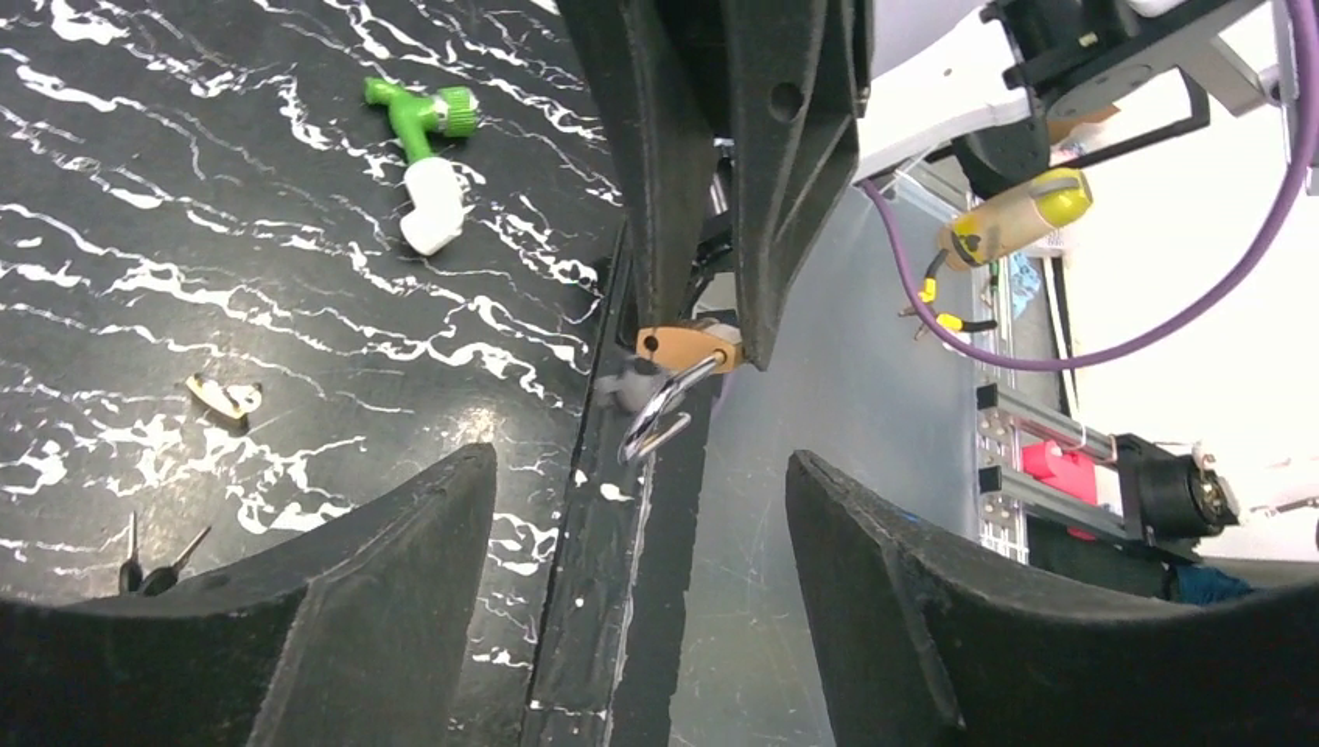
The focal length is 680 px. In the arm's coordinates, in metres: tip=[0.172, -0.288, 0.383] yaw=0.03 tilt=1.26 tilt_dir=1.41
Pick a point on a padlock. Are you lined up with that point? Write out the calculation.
Padlock: pixel (675, 346)
Spot straight below the gripper: (362, 560)
Gap right in the image ~ 0.029 m
Gap up in the image ~ 0.043 m
Image right, in the arm's axes = (cos(yaw), sin(yaw)) = (cos(0.03), sin(0.03)) = (1.000, 0.030)
Image up, in the arm's axes = (-sin(yaw), cos(yaw)) = (-0.030, 1.000)
Move = gap right * image right + gap up * image up = 0.029 * (1.000, 0.030) + 0.043 * (-0.030, 1.000) = (0.028, 0.044) m
Target = tip + move = (0.172, -0.288) + (0.028, 0.044) = (0.200, -0.244) m
Length of the move = sqrt(0.028**2 + 0.044**2) = 0.052 m
Lined up (within 0.02 m)? 0.052 >= 0.02, so no
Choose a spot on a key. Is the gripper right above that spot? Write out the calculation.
Key: pixel (129, 571)
Spot straight below the gripper: (362, 560)
Gap right in the image ~ -0.126 m
Gap up in the image ~ -0.012 m
Image right, in the arm's axes = (cos(yaw), sin(yaw)) = (cos(0.03), sin(0.03)) = (1.000, 0.030)
Image up, in the arm's axes = (-sin(yaw), cos(yaw)) = (-0.030, 1.000)
Move = gap right * image right + gap up * image up = -0.126 * (1.000, 0.030) + (-0.012) * (-0.030, 1.000) = (-0.126, -0.016) m
Target = tip + move = (0.172, -0.288) + (-0.126, -0.016) = (0.046, -0.304) m
Length of the move = sqrt((-0.126)**2 + (-0.016)**2) = 0.127 m
Lined up (within 0.02 m)? 0.127 >= 0.02, so no
